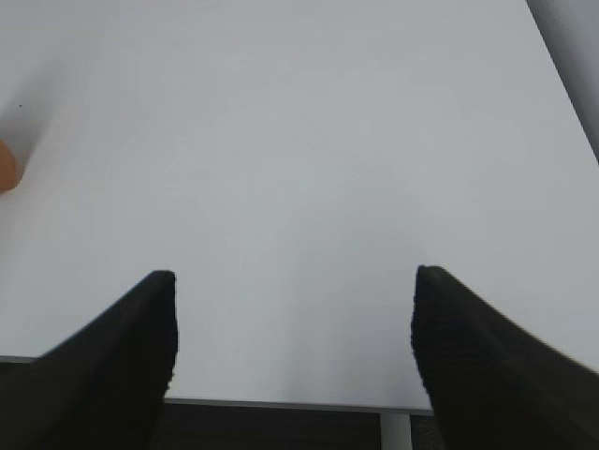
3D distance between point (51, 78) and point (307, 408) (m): 0.468
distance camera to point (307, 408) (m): 0.335
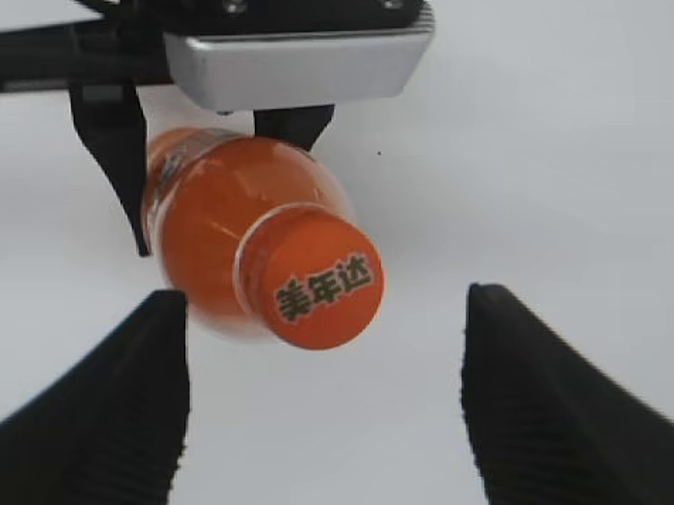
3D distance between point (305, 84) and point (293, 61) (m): 0.009
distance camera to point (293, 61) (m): 0.183
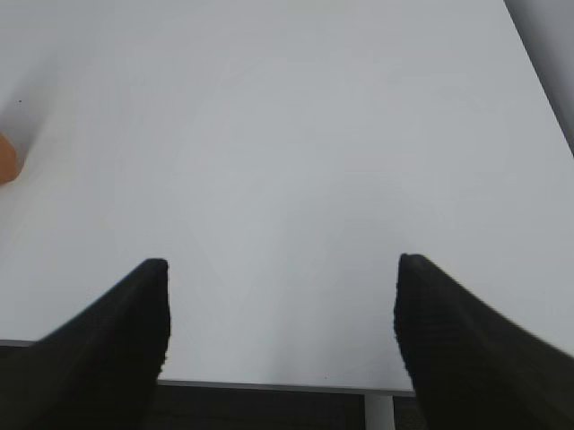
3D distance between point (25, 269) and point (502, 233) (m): 0.425
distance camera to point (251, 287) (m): 0.374
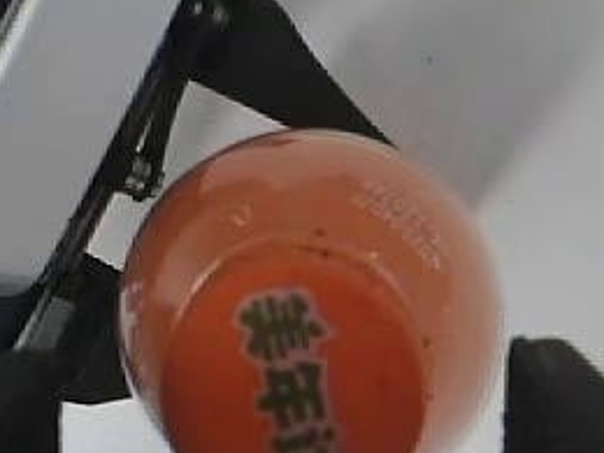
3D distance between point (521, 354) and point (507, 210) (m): 0.246
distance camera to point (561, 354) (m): 0.115
